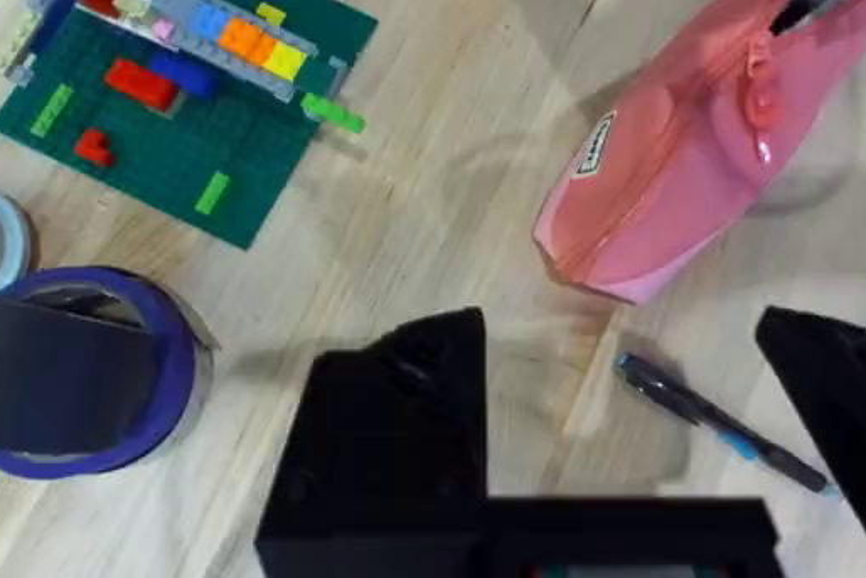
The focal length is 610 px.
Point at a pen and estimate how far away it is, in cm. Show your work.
Pixel: (662, 390)
Endpoints: (617, 360), (831, 494)
Size in the image = √((831 − 617)² + (494 − 360)²) = 252 px
Physical size ≈ 14.3 cm
Depth = focal length × physical size ÷ size in the image = 610 × 14.3 ÷ 252 = 34.6 cm
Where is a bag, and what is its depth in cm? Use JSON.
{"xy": [681, 157], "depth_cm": 29.0}
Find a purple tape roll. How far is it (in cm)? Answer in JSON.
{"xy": [142, 302], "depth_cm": 28.4}
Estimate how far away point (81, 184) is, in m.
0.343
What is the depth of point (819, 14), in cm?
29.6
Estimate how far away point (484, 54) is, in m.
0.377
